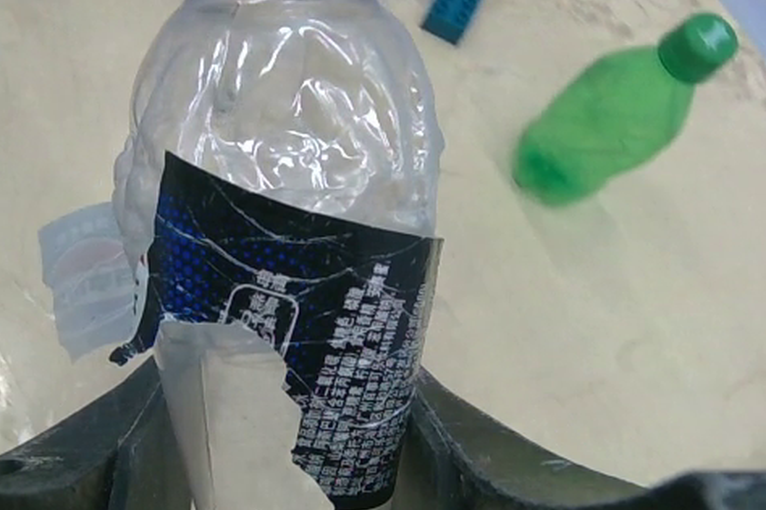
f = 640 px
(1) Sorting objects by depth in ascending order, with depth measured from the camera, which comes last, the green cap located at [700, 45] or the blue brick located at [456, 2]?
A. the green cap B. the blue brick
Solution: B. the blue brick
(2) Leaving out the nearer of the green cap located at [700, 45] and the blue brick located at [456, 2] to the camera, is the blue brick located at [456, 2] the one left?
A. yes B. no
Solution: A. yes
(3) If you wanted to hide one of these under the other, which would go underneath, the blue brick located at [456, 2] or the green bottle located at [622, 110]?
A. the green bottle B. the blue brick
Solution: B. the blue brick
(4) If the blue brick located at [456, 2] and the green bottle located at [622, 110] were moved into a crowded drawer, which would need the smaller clear patch, the green bottle located at [622, 110] or the blue brick located at [456, 2]?
A. the blue brick B. the green bottle
Solution: A. the blue brick
(5) If the box drawn around the green bottle located at [622, 110] is expanded until it covers the blue brick located at [456, 2] too, which vertical edge of the box stays where it was, the right or left one?
A. right B. left
Solution: A. right
(6) To swap the blue brick located at [456, 2] and the green bottle located at [622, 110], which way should someone at the camera slide the green bottle located at [622, 110], right or left?
A. left B. right
Solution: A. left
